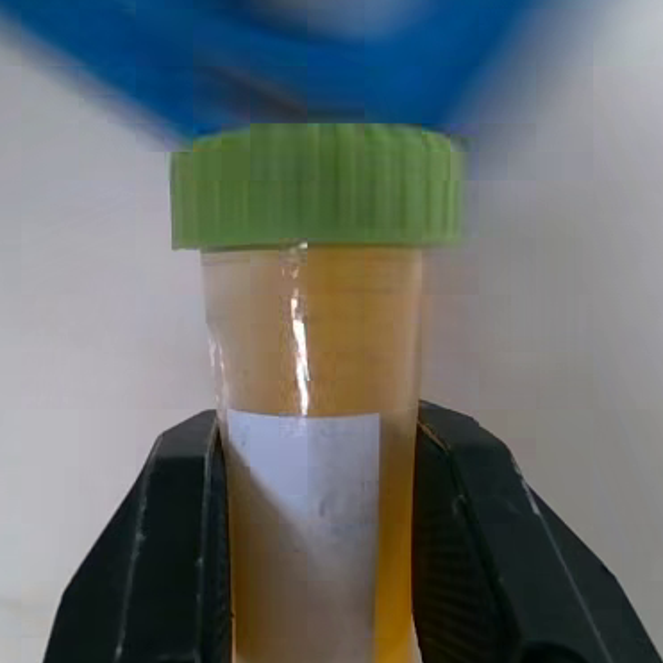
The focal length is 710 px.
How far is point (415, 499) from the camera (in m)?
0.083
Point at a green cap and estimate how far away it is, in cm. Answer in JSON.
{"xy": [263, 184], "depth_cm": 7.1}
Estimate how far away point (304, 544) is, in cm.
7.7
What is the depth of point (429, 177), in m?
0.074
